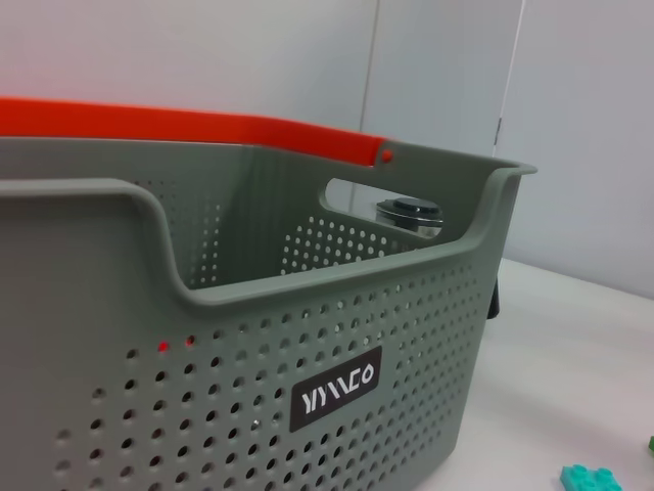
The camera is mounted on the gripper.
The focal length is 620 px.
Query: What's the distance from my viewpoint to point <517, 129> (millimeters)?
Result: 925 mm.
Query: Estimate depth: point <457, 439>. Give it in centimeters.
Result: 43.4 cm.
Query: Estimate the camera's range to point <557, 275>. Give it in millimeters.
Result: 899 mm.
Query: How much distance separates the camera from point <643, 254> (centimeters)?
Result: 84.4 cm.
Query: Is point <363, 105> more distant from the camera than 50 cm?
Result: Yes.
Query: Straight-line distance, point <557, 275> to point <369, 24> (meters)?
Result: 0.480 m.
